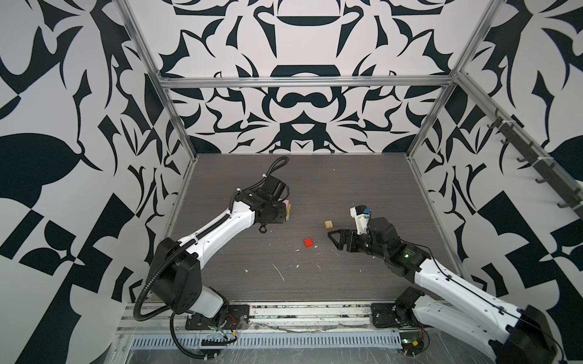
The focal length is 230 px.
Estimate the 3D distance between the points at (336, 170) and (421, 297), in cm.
67.1
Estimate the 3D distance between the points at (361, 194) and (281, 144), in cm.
48.7
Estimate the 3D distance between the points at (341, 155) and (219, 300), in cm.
90.6
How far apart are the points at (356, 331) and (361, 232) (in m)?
0.32
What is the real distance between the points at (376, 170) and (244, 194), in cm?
81.7
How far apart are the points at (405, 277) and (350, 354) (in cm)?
31.8
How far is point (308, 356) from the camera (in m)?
0.69
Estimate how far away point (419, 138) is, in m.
1.17
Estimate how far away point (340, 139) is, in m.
1.22
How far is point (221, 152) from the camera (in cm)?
127.6
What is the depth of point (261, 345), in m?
0.71
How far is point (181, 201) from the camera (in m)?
1.09
